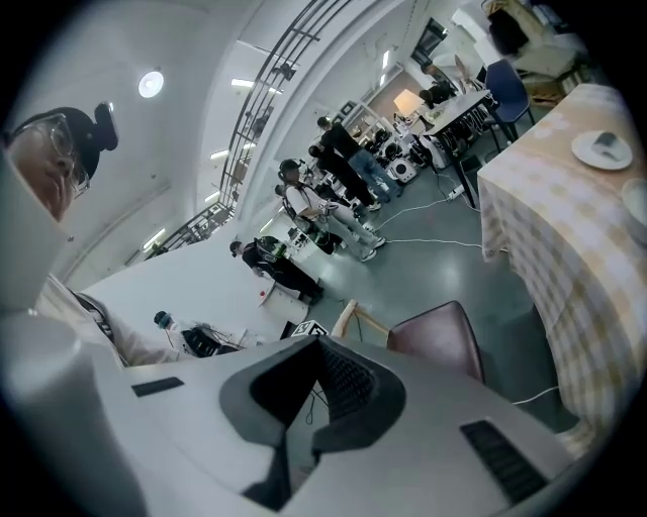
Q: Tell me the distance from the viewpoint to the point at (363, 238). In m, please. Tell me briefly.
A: The depth is 2.05 m.
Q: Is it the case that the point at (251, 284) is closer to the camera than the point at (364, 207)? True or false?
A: True.
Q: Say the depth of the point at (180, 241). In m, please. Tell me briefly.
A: Looks like 3.47 m.
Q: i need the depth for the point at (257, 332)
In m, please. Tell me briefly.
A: Around 2.06 m.
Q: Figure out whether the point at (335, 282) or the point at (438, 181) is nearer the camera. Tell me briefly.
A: Should be the point at (438, 181).
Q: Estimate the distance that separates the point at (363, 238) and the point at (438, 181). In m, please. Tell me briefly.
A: Somewhere around 1.30 m.
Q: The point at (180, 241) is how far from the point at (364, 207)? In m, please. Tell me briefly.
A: roughly 4.97 m
